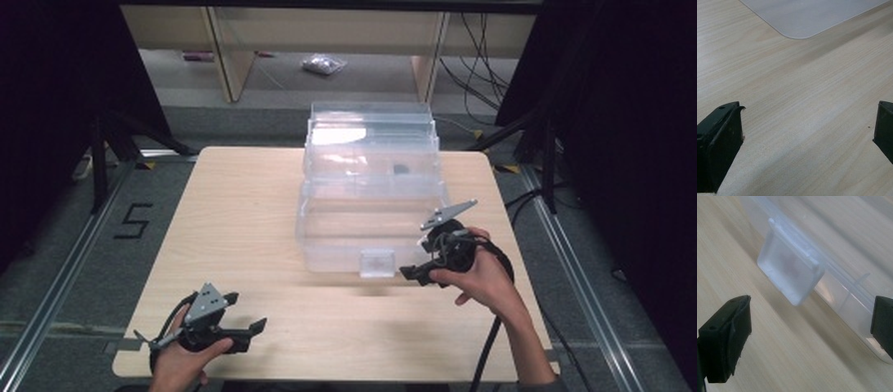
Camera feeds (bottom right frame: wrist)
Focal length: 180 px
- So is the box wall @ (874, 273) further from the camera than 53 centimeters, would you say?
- Nope
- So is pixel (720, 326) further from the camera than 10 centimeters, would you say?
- Nope
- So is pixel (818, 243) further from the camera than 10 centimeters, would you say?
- Yep
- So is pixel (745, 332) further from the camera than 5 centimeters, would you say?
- Yep
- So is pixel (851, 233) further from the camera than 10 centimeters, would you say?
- Yep
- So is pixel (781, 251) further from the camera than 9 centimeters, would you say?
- Yep
